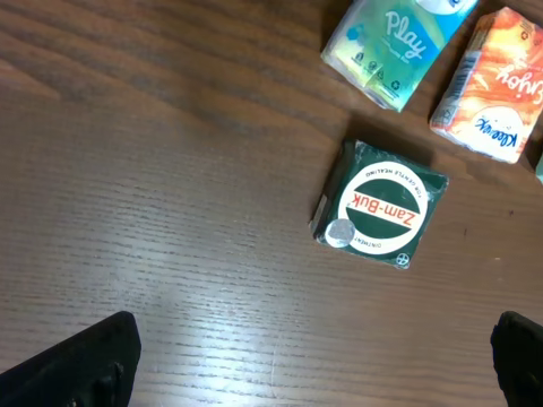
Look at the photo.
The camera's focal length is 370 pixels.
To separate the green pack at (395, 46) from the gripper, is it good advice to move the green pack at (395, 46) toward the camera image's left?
no
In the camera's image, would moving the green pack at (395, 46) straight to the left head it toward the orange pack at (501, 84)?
no
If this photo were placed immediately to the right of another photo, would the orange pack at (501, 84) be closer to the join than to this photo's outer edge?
no
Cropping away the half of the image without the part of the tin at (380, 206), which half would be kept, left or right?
right
